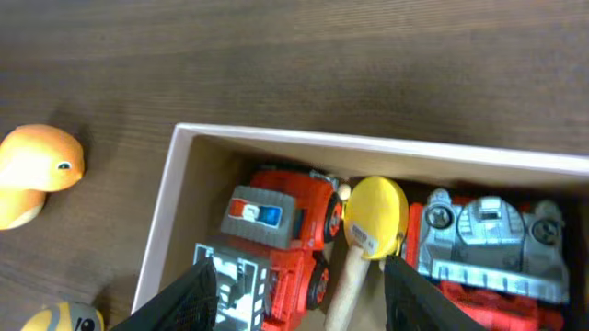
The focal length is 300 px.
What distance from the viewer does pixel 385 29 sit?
0.763ft

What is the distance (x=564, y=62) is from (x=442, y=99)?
0.233 feet

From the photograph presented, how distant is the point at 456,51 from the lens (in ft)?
0.687

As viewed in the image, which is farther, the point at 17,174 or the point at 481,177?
the point at 17,174

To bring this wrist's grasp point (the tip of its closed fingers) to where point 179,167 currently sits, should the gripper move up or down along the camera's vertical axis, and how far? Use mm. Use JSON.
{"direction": "up", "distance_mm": 33}

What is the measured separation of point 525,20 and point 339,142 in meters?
0.176

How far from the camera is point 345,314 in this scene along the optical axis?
187mm

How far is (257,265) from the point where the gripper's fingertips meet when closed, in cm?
4.9

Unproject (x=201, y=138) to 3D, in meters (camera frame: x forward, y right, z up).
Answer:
(0.160, -0.049, 0.014)

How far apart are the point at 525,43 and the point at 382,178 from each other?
0.437 ft

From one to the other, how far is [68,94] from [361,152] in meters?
0.403

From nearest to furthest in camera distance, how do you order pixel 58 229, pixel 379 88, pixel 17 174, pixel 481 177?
pixel 481 177
pixel 379 88
pixel 17 174
pixel 58 229

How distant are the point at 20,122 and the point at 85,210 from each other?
0.195 m

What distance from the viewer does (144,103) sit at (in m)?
0.316

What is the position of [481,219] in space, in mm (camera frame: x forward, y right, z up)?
(129, 83, -24)

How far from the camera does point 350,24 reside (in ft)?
0.804

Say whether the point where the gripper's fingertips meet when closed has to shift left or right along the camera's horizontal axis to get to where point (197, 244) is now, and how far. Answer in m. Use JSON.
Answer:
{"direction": "left", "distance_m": 0.048}

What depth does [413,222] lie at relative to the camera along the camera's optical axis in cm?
15.3

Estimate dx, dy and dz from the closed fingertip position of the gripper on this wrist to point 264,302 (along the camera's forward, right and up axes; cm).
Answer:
(5.4, -1.3, -3.4)

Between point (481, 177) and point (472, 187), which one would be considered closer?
point (481, 177)

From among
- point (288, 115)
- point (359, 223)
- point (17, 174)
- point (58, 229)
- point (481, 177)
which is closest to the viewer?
point (481, 177)

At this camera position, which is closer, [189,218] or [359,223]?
[189,218]

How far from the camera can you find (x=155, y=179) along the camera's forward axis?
0.946 feet

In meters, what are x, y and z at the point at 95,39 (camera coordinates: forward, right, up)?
(0.373, -0.248, 0.158)

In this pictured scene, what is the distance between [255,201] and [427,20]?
18.6cm

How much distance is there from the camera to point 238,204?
16.3cm

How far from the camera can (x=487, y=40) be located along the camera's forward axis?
20.3cm
